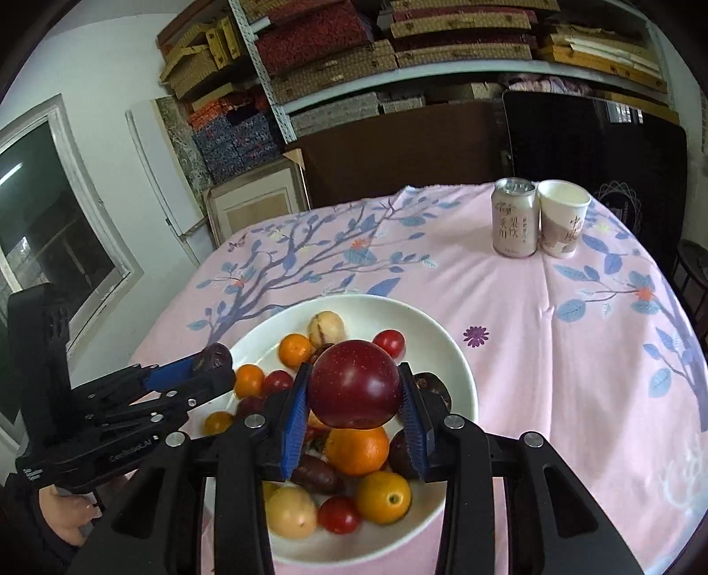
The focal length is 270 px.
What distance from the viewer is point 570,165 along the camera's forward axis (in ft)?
2.191

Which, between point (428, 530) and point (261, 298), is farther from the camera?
point (261, 298)

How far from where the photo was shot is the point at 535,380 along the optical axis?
0.625 feet

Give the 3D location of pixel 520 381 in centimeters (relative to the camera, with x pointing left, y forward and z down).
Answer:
(-14.1, 19.6, 6.8)

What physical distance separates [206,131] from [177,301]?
48.98 inches

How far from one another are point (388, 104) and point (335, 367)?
3.815ft

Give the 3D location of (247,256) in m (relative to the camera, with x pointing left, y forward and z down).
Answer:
(0.231, 0.543, -0.096)

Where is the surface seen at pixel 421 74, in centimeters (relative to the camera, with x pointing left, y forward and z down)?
(-24.6, 73.8, -85.6)

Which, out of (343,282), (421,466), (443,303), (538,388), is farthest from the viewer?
(343,282)

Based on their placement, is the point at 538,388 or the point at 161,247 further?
the point at 161,247

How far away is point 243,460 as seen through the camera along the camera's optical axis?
0.059m

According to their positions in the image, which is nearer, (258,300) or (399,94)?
(258,300)

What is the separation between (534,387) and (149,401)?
10.90 inches

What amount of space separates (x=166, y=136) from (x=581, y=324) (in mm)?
1764

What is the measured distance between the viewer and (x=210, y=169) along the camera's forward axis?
4.313 feet

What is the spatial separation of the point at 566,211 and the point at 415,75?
91.2 cm

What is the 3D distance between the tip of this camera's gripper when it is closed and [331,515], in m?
0.103

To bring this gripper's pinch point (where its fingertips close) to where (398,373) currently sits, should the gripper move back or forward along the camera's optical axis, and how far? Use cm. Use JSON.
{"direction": "back", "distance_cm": 1.9}

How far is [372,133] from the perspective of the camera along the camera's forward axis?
0.941 m

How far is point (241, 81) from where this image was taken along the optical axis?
111.2 cm

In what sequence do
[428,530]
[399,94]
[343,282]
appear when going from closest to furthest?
[428,530] < [343,282] < [399,94]

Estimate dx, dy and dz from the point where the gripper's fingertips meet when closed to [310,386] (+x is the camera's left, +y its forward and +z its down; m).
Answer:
(0.020, -0.022, -0.001)

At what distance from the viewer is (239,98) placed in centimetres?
116.2

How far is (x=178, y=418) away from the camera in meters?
0.120

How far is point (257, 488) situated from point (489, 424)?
0.188 m

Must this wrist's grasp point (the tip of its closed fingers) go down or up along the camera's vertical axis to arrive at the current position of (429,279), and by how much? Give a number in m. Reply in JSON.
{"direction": "up", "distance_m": 0.064}

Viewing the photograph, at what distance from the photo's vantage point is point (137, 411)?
0.337 ft
